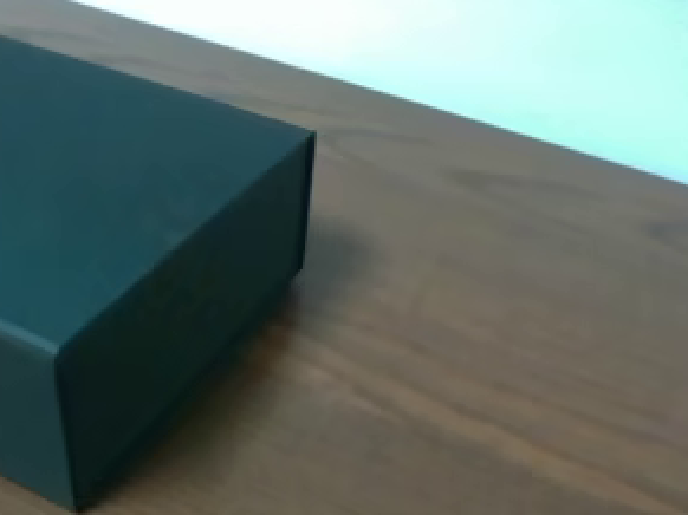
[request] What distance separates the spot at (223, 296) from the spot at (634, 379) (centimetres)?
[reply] approx. 20.8 centimetres
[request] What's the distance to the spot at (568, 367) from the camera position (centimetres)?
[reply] approx. 38.0 centimetres
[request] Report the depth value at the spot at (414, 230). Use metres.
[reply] approx. 0.471 metres
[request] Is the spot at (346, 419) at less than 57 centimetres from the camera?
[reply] yes
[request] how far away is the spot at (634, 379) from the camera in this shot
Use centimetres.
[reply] approx. 37.8 centimetres
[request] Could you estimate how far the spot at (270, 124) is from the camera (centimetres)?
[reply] approx. 36.8 centimetres
